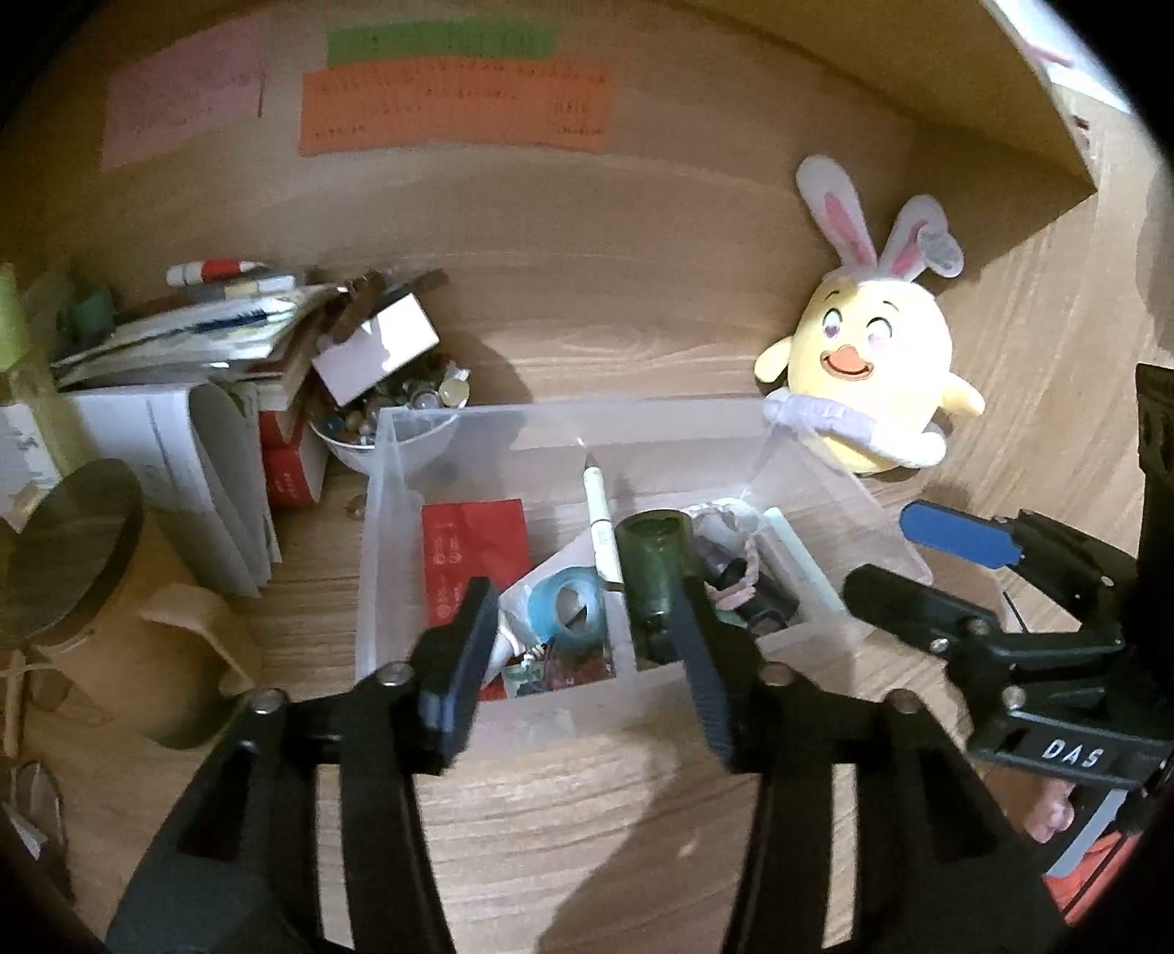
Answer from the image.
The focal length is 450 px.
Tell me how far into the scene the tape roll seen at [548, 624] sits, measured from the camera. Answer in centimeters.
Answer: 19.7
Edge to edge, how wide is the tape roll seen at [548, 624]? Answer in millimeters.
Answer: 35
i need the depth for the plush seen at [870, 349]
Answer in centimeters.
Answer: 29.1
